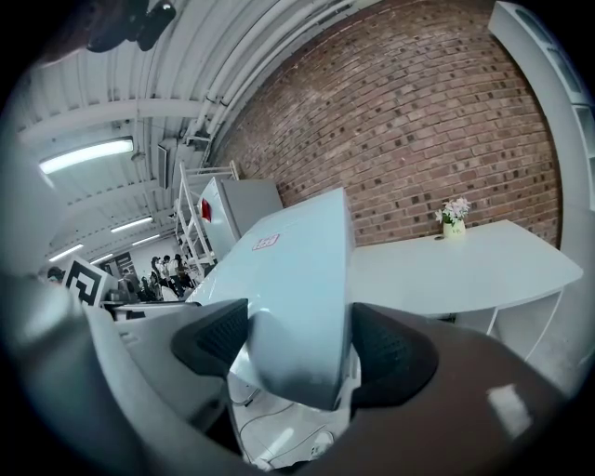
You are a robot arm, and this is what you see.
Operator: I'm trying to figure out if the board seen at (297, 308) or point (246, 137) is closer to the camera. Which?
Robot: The board seen at (297, 308).
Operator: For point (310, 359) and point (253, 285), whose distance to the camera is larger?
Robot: Point (253, 285).
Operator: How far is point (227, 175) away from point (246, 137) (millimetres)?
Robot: 476 mm.
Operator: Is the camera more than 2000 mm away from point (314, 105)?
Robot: No.
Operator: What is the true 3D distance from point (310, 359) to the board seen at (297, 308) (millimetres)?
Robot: 33 mm.
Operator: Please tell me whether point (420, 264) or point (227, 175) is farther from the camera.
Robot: Point (227, 175).
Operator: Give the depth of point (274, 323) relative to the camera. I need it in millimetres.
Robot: 82 mm.
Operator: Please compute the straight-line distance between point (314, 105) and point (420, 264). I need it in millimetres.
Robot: 1204 mm.
